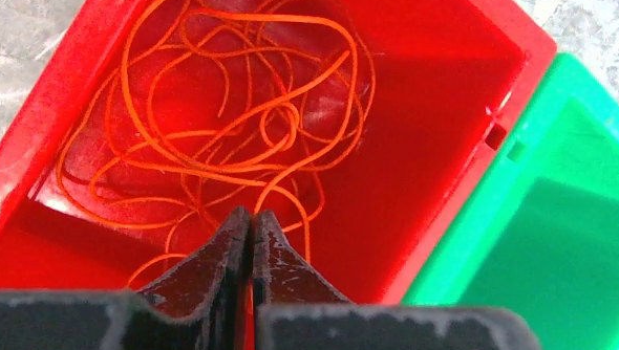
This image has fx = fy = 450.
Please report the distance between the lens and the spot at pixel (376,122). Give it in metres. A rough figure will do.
0.19 m from the camera.
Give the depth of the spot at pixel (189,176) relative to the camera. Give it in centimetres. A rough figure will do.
19 cm.
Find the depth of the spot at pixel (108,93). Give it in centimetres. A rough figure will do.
The camera is 17 cm from the spot at pixel (108,93).
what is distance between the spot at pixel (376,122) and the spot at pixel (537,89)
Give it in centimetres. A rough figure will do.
Estimated: 6 cm.
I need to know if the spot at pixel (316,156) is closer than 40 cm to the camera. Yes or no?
Yes
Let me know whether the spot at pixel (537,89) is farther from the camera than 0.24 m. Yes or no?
No
